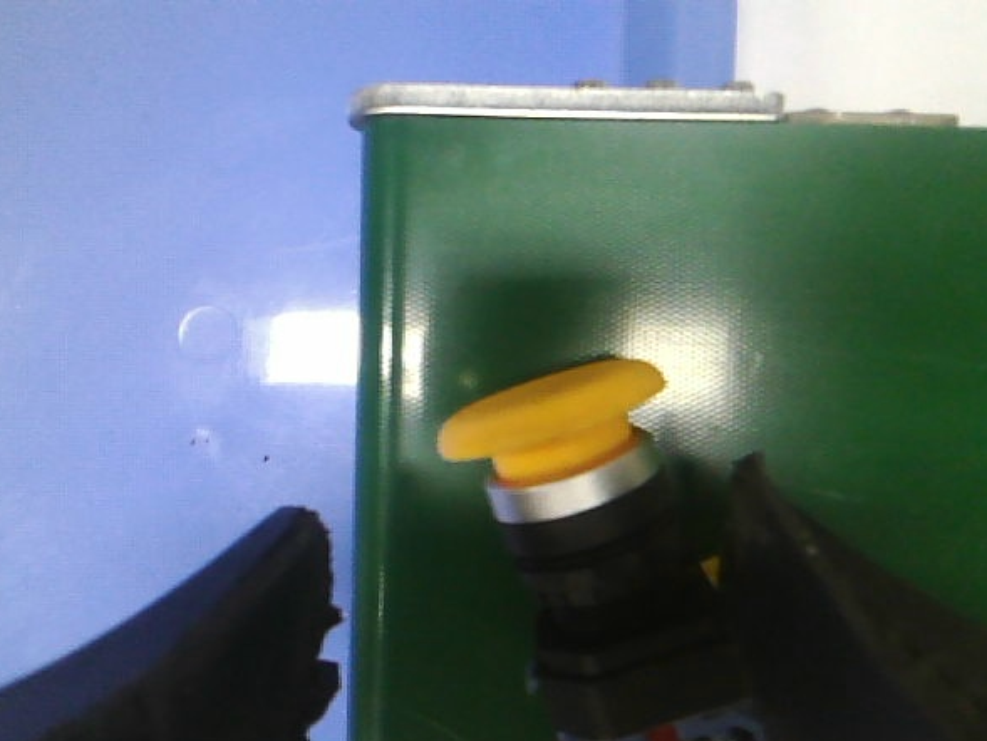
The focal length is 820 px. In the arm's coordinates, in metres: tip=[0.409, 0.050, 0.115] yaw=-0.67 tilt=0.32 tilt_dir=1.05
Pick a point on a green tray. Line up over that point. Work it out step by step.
Green tray: at (838, 292)
Where the gripper would land: (524, 578)
Gap right in the image ≈ 0.052 m
Gap up in the image ≈ 0.047 m
Image right, in the arm's axes = (cos(yaw), sin(yaw)) = (cos(-0.67), sin(-0.67)) = (0.784, -0.621)
Image up, in the arm's axes = (-sin(yaw), cos(yaw)) = (0.621, 0.784)
Move = gap right · image right + gap up · image up = 0.052 · (0.784, -0.621) + 0.047 · (0.621, 0.784) = (0.070, 0.005) m
New position = tip + move = (0.409, 0.050) + (0.070, 0.005) = (0.479, 0.055) m
Distance to move = √(0.070² + 0.005²) = 0.070 m
Lined up before the move (within 0.02 m)? 0.070 ≥ 0.02, so no
